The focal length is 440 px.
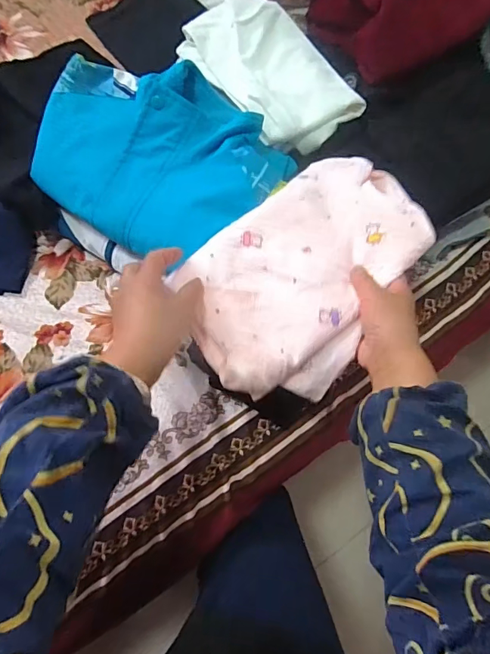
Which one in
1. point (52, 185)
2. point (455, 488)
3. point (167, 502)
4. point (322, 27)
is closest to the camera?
point (455, 488)

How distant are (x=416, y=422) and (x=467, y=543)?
0.295ft

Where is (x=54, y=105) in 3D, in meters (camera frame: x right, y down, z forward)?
(-0.240, -0.279, 0.559)

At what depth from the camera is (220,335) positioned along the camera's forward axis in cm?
43.4

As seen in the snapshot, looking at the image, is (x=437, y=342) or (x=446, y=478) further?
(x=437, y=342)

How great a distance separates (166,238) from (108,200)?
0.310 feet

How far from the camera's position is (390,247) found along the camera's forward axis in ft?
1.525

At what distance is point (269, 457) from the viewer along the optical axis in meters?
0.531

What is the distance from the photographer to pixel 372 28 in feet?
2.033

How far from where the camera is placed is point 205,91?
0.559m

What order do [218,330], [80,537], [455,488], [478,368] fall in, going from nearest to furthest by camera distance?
[80,537]
[455,488]
[218,330]
[478,368]

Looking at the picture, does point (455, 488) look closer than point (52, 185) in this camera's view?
Yes

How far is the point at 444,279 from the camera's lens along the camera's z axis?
600 mm

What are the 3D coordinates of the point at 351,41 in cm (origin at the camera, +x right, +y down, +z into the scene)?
(15.8, -42.5, 66.0)

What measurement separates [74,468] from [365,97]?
0.623 meters

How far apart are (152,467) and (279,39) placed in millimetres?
592

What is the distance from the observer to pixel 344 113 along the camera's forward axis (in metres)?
0.611

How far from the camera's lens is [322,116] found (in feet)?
1.955

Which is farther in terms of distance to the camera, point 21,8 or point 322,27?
point 21,8

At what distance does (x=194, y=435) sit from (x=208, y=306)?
0.172 m

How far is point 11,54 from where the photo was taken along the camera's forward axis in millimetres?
784

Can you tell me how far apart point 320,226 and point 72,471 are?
0.342 m

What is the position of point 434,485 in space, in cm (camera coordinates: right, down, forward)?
(14.1, 11.7, 32.8)
